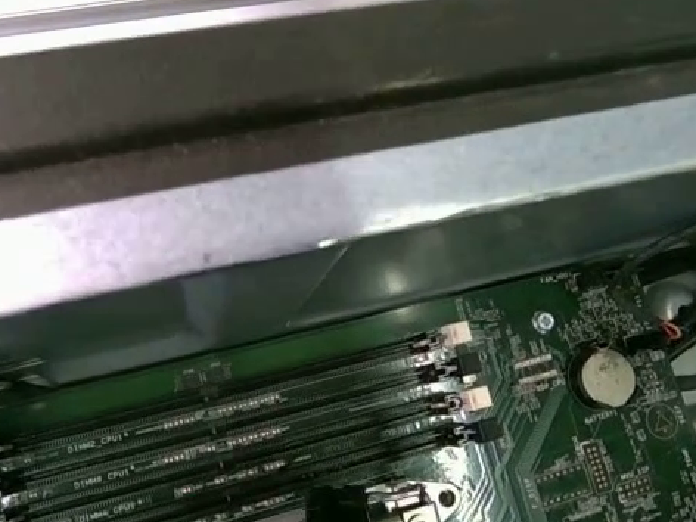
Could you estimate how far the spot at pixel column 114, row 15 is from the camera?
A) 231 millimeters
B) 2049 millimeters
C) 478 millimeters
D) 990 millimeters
A
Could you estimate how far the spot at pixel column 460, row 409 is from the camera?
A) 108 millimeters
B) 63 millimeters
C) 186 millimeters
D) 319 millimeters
C
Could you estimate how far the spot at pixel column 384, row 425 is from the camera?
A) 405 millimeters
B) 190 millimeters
B
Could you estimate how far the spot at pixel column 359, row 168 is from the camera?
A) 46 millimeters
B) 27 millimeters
A
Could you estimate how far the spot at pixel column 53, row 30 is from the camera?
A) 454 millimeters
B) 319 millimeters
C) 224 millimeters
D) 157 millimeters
C
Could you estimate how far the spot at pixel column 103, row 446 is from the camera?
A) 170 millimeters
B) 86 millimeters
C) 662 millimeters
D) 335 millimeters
A
